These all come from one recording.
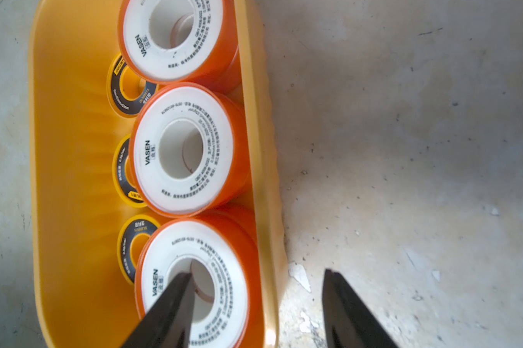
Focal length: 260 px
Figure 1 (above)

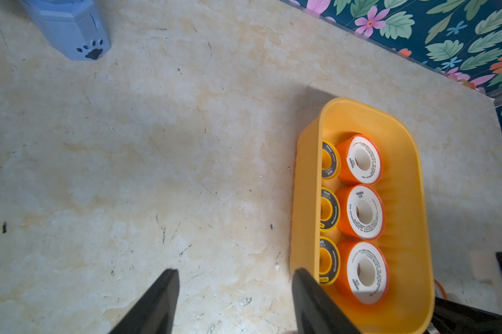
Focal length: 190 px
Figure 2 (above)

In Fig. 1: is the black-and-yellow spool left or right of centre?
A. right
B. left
B. left
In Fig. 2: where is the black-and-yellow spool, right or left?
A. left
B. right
B. right
